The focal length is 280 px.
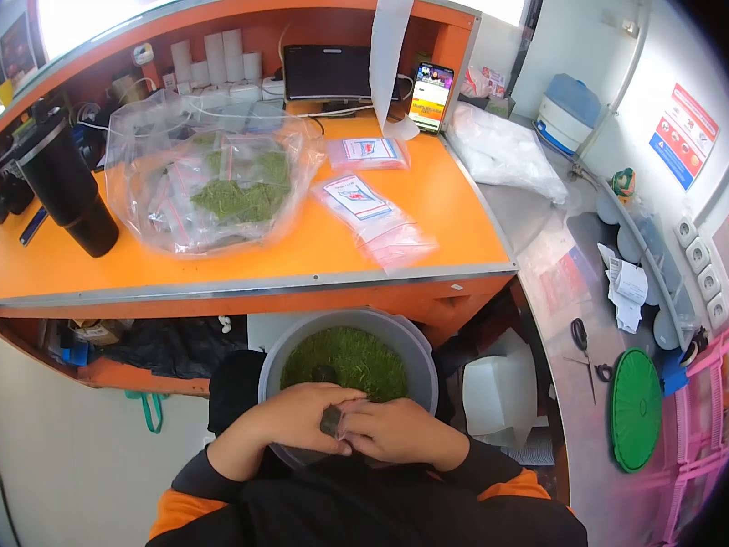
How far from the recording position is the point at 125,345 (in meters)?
0.803

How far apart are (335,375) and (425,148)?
0.554 m

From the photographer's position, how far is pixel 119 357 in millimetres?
772

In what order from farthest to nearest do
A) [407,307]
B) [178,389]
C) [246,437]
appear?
[178,389], [407,307], [246,437]

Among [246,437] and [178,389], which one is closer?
[246,437]

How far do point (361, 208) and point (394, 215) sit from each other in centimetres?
4.9

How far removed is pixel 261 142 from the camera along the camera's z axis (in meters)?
0.379

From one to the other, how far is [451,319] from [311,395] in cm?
33.3

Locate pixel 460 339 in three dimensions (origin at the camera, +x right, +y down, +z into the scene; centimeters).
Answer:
(41.1, 27.4, 111.4)

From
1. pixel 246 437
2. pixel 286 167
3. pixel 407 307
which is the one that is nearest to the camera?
pixel 246 437

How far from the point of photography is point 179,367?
32.81 inches

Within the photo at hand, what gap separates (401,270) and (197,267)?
255 millimetres

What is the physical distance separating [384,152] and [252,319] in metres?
0.772

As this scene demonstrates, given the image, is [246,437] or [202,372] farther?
[202,372]

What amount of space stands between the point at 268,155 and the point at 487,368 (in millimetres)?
650

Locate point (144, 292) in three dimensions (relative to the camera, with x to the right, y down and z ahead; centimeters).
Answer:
(-28.3, 2.4, 28.0)

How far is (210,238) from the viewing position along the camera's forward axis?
268 mm

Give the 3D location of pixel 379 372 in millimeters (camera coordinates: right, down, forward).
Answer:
(30, 175, 477)

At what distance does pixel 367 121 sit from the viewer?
547 mm

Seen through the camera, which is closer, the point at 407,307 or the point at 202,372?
the point at 407,307

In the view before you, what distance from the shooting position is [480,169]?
1.684 feet

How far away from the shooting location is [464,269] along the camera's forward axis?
0.368 meters

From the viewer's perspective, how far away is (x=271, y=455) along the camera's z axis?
0.985 ft
